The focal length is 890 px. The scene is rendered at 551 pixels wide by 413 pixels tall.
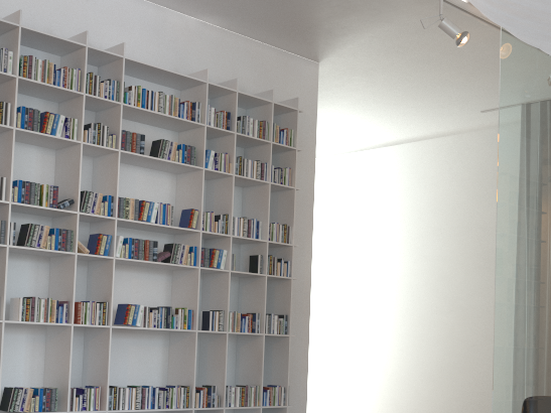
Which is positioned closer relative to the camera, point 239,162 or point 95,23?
point 95,23

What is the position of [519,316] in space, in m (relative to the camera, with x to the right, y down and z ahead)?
(0.78, 0.35, 2.81)

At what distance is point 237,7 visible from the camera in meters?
4.84

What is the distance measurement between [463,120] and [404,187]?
33.9 inches

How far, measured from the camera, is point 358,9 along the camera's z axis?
15.7 ft

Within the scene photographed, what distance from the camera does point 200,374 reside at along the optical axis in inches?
188

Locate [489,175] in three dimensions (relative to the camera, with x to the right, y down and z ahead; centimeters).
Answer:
(165, -23, 688)

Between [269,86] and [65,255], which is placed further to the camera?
[269,86]

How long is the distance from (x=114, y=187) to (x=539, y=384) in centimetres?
234

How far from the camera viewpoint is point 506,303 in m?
2.85

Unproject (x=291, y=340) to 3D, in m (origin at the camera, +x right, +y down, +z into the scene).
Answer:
(0.10, 0.81, 5.30)

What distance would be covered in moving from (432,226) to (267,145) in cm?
258

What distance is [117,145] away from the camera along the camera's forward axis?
4335 millimetres

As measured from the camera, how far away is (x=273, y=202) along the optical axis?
17.2 feet

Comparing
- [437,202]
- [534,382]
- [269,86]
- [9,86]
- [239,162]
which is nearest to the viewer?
[534,382]

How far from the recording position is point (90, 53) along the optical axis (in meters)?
4.35

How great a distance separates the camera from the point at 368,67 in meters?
5.73

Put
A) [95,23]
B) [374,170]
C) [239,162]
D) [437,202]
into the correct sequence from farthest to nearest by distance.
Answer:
1. [374,170]
2. [437,202]
3. [239,162]
4. [95,23]

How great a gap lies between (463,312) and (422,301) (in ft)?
1.35

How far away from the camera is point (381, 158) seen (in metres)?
7.71

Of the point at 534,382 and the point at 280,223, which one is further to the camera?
the point at 280,223

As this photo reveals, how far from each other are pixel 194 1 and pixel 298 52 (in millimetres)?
928

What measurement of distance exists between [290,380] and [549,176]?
2.82m
